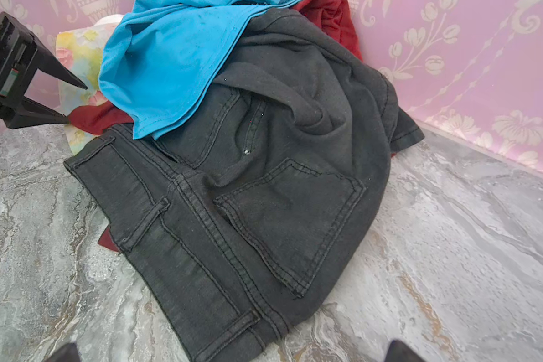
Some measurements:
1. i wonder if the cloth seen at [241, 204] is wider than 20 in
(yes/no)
no
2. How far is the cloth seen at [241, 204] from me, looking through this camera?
30.0 cm
